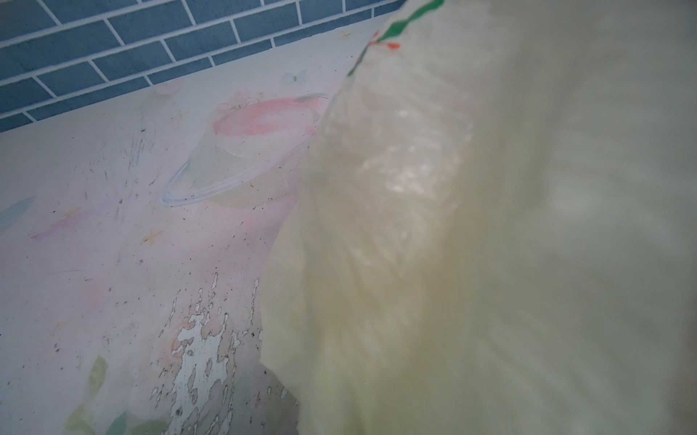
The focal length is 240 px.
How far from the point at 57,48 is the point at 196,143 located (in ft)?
0.913

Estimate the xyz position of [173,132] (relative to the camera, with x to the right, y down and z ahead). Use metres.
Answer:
(-0.261, -0.149, 0.380)

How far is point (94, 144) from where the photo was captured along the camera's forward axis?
381mm

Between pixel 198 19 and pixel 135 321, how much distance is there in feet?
1.551

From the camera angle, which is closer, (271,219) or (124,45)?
(271,219)

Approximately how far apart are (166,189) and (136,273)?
11.1cm

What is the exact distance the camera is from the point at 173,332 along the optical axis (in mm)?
232

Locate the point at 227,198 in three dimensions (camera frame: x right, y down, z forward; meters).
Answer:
(-0.142, -0.041, 0.304)

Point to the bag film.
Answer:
(452, 245)

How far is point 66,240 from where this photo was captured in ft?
0.966

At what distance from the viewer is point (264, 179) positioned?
31.2 centimetres

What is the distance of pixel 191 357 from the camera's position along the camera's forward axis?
0.220m

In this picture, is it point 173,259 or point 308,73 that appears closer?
point 173,259

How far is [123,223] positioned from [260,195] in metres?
0.171

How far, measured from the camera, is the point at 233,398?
0.661ft

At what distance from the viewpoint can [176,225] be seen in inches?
11.49

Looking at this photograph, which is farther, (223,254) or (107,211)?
(107,211)

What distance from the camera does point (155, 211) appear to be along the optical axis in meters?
0.305
